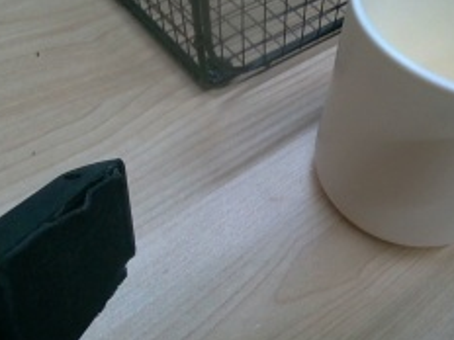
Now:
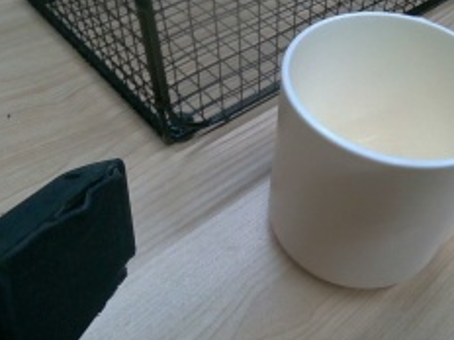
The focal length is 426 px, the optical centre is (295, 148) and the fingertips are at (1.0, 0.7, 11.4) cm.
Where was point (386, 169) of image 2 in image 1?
out of view
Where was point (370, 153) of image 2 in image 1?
out of view
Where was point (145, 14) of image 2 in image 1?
out of view
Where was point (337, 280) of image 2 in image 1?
[387, 237]
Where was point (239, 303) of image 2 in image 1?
[283, 257]
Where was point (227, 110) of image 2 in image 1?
[268, 56]
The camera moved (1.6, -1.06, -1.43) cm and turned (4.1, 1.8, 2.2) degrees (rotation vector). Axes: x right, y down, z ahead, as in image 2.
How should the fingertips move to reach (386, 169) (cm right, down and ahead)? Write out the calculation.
Match in image 1: out of view, so can't triangulate
Depth by eye ~ 12.5 cm
Right of the camera = (x - centre x) * depth / focal length = (386 - 295) * 12.5 / 426 = 2.7 cm
Down from the camera = (y - centre y) * depth / focal length = (169 - 148) * 12.5 / 426 = 0.6 cm
From the fingertips = (right, down, depth) - fingertips = (2.7, 0.6, 12.5) - (1.0, 0.7, 11.4) = (1.7, -0.1, 1.1) cm
Between the fingers? maybe
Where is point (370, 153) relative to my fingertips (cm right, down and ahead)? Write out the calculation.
Match in image 1: out of view, so can't triangulate
Depth by eye ~ 12.4 cm
Right of the camera = (x - centre x) * depth / focal length = (370 - 295) * 12.4 / 426 = 2.2 cm
Down from the camera = (y - centre y) * depth / focal length = (153 - 148) * 12.4 / 426 = 0.1 cm
From the fingertips = (right, down, depth) - fingertips = (2.2, 0.1, 12.4) - (1.0, 0.7, 11.4) = (1.2, -0.6, 1.0) cm
Between the fingers? maybe
